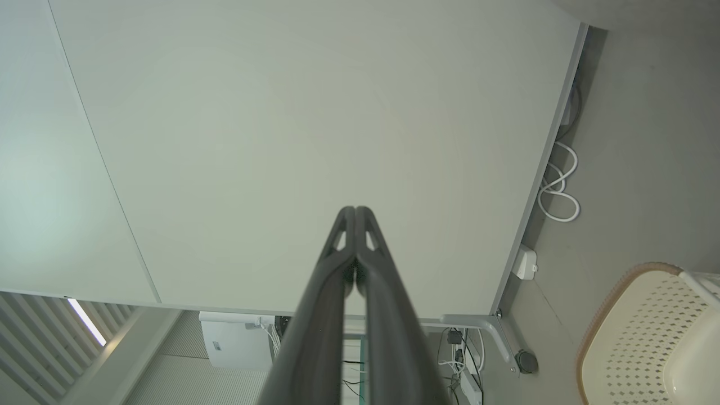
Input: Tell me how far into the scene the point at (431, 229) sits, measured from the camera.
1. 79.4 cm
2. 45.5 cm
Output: 1.
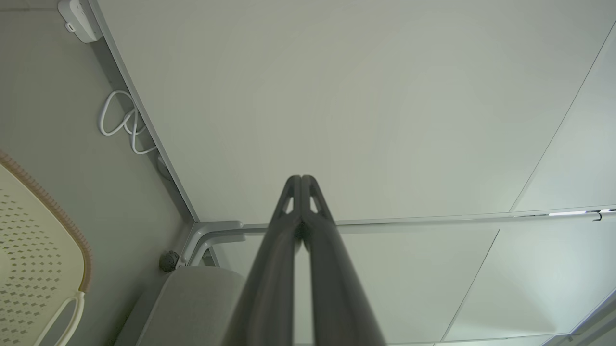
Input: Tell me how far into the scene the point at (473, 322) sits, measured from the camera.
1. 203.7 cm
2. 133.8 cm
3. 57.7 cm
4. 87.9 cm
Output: 2.
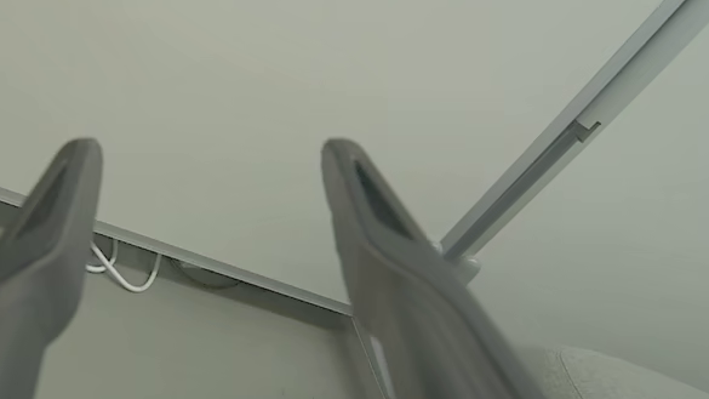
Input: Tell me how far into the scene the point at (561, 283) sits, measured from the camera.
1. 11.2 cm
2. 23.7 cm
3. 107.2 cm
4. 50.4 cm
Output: 3.
